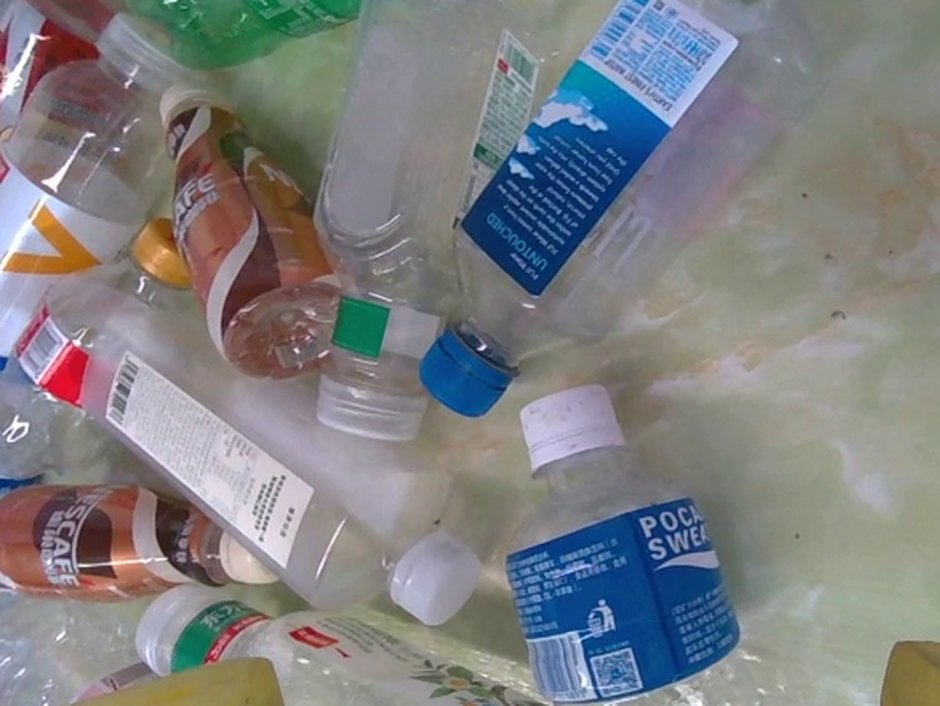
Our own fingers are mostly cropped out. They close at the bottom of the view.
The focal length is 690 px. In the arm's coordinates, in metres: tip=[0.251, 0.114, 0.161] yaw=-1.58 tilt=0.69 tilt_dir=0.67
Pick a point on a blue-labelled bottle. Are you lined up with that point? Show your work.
Blue-labelled bottle: pixel (616, 592)
Where the gripper would land if lowered straight down: (787, 556)
Offset right in the image ≈ -0.033 m
Offset up in the image ≈ -0.003 m
Image right, in the arm's axes = (cos(yaw), sin(yaw)) = (cos(-1.58), sin(-1.58)) = (-0.009, -1.000)
Image up, in the arm's axes = (-sin(yaw), cos(yaw)) = (1.000, -0.009)
Move = offset right × image right + offset up × image up = -0.033 × (-0.009, -1.000) + (-0.003) × (1.000, -0.009) = (-0.003, 0.033) m
New position = tip + move = (0.251, 0.114) + (-0.003, 0.033) = (0.248, 0.147) m
Length of the move = √((-0.003)² + 0.033²) = 0.033 m
Lined up (within 0.02 m)? 0.033 ≥ 0.02, so no
